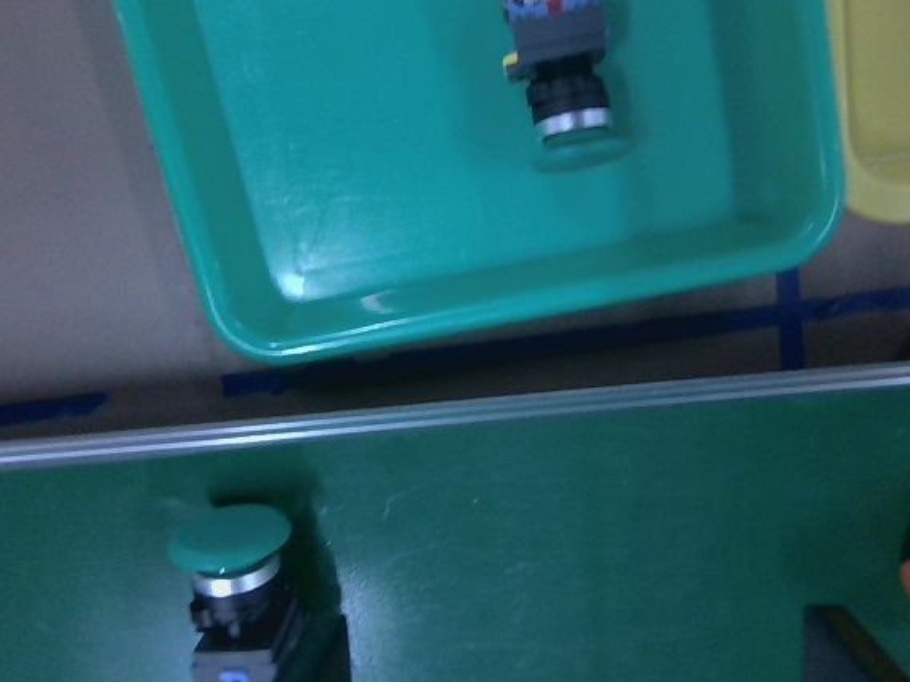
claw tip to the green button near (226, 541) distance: 0.146 meters
